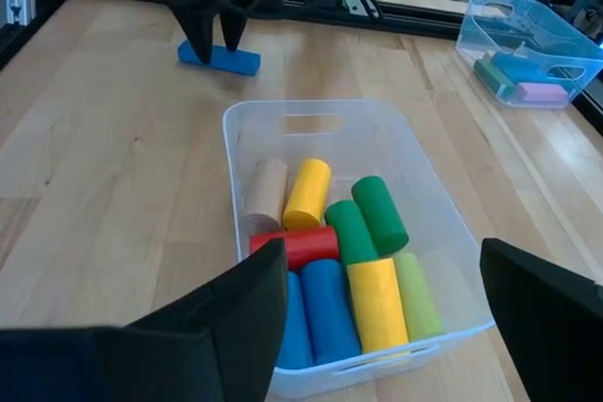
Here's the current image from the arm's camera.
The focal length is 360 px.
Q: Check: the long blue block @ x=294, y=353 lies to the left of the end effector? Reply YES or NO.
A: YES.
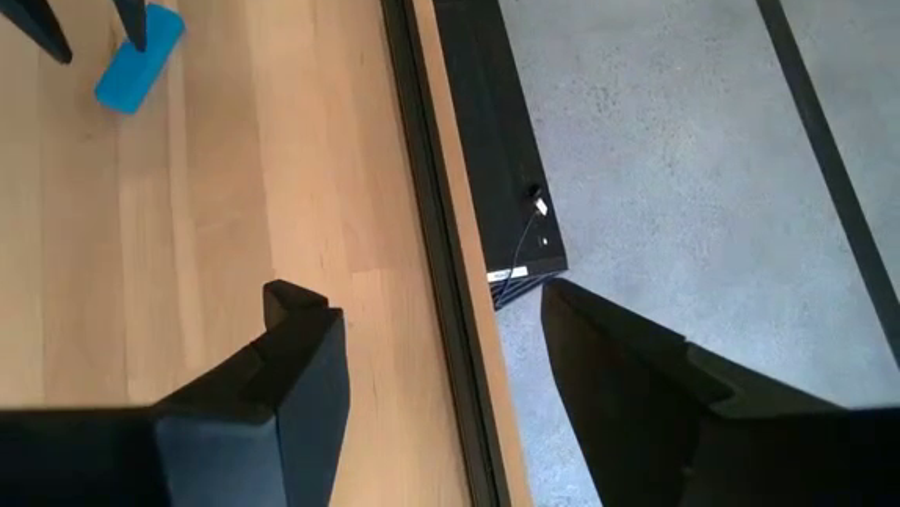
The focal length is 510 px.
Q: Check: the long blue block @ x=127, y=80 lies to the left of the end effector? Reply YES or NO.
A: YES.
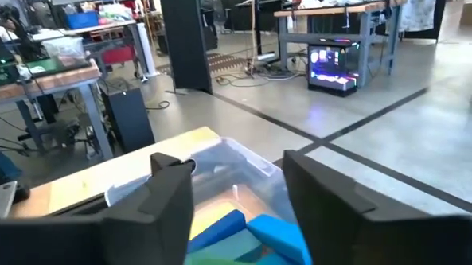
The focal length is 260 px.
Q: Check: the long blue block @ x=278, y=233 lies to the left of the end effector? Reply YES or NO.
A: NO.
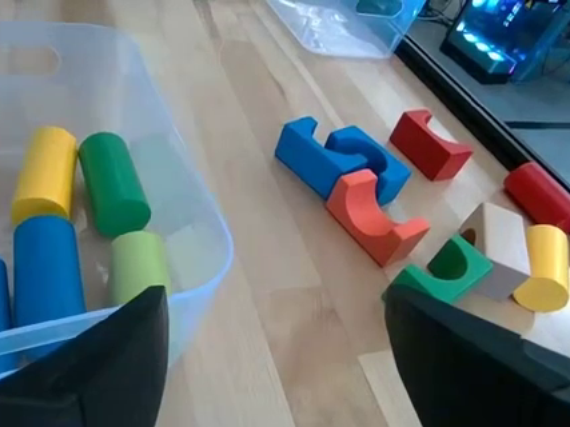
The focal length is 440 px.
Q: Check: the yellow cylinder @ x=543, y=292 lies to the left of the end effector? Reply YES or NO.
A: NO.
